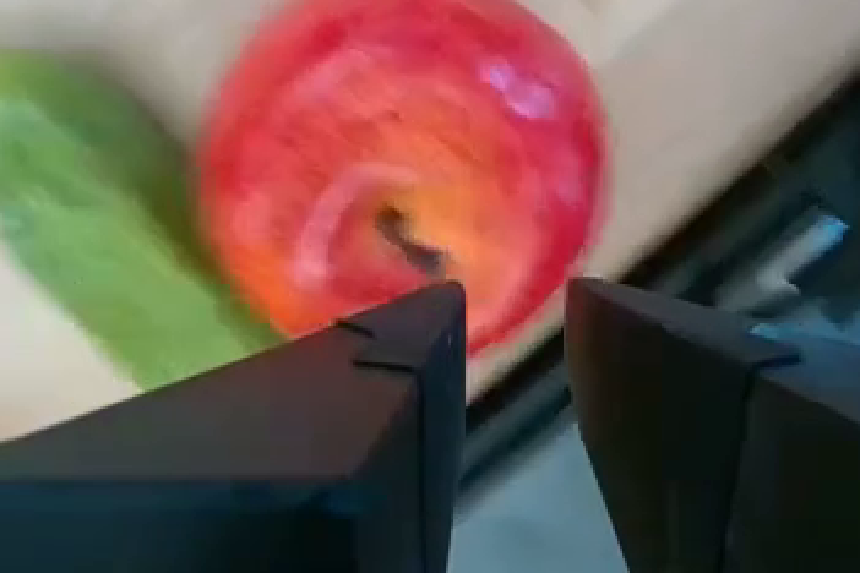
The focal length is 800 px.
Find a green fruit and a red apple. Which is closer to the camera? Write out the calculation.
Green fruit: at (86, 236), depth ≈ 17.8 cm
Red apple: at (405, 153), depth ≈ 15.2 cm
Compare the depths: 15.2 < 17.8
Answer: red apple
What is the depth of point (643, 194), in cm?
23.3
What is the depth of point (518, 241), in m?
0.160
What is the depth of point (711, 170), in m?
0.232
